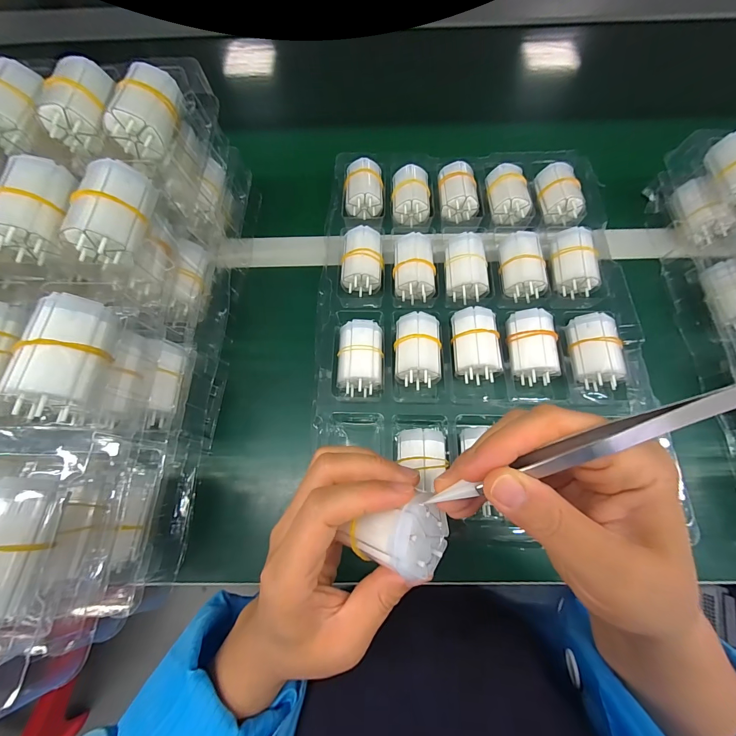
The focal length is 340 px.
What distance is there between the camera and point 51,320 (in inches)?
6.97

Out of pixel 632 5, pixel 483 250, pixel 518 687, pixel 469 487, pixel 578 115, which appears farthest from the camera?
pixel 578 115

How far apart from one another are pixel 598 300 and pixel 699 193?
0.157m

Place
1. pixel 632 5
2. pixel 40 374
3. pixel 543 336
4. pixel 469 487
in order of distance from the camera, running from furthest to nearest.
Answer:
pixel 632 5
pixel 543 336
pixel 40 374
pixel 469 487

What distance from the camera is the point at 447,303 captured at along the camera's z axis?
33.8cm

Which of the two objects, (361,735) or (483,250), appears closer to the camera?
(361,735)

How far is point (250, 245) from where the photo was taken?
37.4cm

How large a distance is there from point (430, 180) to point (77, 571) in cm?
42.7

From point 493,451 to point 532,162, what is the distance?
0.381 metres

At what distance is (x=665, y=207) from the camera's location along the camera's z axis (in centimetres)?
35.3

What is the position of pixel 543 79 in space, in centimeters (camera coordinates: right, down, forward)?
(62.9, -103.3, 122.5)

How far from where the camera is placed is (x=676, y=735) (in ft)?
0.524

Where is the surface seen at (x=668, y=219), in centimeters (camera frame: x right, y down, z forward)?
(30.8, -15.2, 35.1)

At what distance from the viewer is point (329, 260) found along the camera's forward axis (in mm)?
346

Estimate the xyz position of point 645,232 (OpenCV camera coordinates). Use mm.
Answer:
(299, -146, 369)

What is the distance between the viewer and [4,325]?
0.619ft

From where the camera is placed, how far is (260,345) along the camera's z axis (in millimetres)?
358

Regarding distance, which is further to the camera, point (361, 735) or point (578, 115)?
point (578, 115)

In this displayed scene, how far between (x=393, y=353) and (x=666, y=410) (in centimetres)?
20.4

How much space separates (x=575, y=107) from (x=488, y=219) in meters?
1.219

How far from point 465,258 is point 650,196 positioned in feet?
0.739

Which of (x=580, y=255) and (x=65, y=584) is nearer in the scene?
(x=65, y=584)

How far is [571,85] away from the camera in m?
1.174
